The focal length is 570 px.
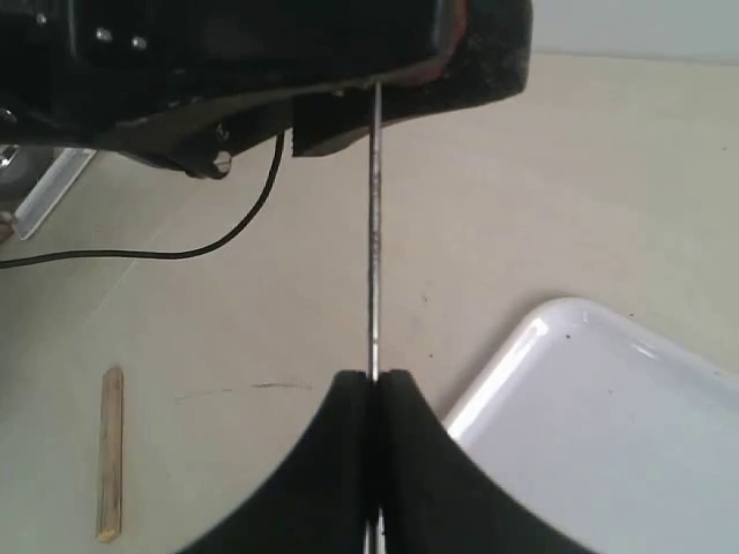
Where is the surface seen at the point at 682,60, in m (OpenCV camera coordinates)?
(0.206, -0.126, 0.376)

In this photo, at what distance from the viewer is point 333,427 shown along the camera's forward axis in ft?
0.299

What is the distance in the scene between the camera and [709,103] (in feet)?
1.139

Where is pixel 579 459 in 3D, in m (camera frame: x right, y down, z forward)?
(0.105, 0.103, 0.285)

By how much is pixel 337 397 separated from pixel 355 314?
334mm

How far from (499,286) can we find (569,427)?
0.102m

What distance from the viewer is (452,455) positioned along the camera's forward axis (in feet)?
0.273

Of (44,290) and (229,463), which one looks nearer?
(229,463)

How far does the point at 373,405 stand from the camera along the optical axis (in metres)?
0.103

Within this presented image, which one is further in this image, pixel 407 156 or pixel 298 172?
pixel 298 172

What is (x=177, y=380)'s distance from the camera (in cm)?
52.8

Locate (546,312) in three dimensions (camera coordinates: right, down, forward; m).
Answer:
(0.103, 0.034, 0.330)

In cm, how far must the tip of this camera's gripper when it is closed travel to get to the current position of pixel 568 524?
20.3

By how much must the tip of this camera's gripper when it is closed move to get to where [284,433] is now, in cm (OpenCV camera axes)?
(-6.2, 9.7, 29.5)

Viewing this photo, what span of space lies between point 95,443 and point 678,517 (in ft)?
1.660

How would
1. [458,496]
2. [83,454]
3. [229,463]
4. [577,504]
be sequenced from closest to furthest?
[458,496], [577,504], [229,463], [83,454]

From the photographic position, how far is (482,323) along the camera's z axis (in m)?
0.362

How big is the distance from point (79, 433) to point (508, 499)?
0.614 metres

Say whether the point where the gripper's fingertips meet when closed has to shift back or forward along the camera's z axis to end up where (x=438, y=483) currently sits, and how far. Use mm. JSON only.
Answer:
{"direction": "back", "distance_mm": 44}

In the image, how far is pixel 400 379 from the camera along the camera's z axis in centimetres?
11.1

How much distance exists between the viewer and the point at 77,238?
0.877 meters

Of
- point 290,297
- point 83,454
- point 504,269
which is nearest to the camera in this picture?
point 504,269

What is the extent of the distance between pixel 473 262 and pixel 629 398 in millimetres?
137

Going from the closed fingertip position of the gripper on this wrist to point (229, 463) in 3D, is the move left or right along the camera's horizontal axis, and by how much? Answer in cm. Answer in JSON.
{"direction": "left", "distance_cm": 10.7}

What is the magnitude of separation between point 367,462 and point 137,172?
86.3cm

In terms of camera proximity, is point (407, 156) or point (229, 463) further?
point (407, 156)

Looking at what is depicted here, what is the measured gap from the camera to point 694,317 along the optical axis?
0.949 feet
